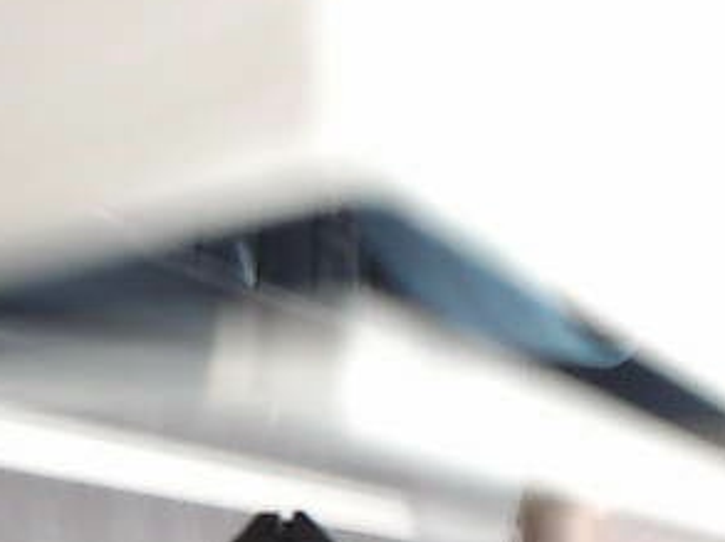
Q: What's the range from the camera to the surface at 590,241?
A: 15.3 cm
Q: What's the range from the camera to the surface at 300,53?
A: 11.1 cm
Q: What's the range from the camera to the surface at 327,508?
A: 38.7 cm
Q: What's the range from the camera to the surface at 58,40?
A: 13.2 cm
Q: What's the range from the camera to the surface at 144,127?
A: 12.1 cm
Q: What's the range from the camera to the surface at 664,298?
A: 17.6 cm
